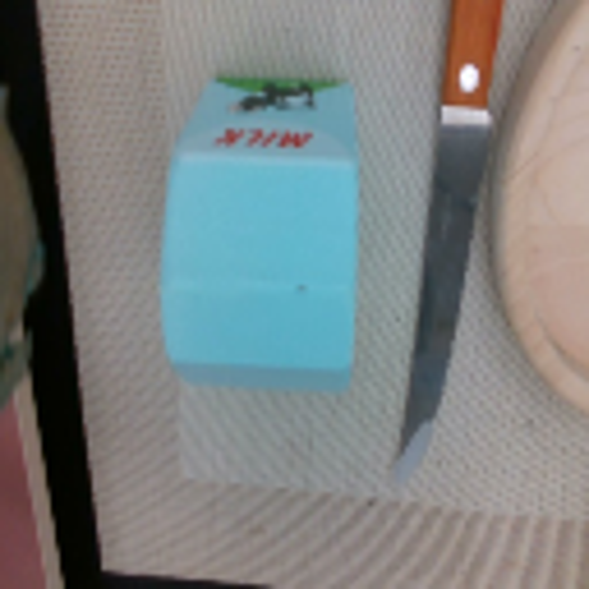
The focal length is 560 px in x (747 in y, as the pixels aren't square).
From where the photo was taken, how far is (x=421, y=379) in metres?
0.200

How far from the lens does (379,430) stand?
21.1 cm

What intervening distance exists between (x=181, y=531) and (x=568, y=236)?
16.3 cm

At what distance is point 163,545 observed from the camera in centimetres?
22.8

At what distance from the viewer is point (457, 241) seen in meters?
0.184

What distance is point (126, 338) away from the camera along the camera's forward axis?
20.4 cm

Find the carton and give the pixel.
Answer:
(259,232)

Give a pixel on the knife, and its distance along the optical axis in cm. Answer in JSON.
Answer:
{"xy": [448, 255], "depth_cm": 18.5}

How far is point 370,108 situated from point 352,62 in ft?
0.040

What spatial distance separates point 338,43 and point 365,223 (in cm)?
4.4

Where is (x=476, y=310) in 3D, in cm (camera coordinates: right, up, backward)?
(6.3, -0.3, -19.5)

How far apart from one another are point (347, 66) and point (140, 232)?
81mm

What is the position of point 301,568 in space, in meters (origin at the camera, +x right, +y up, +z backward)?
(0.003, -0.082, -0.231)

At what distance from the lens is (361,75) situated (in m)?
0.178

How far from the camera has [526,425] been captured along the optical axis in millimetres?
208

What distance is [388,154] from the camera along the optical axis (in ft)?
0.603
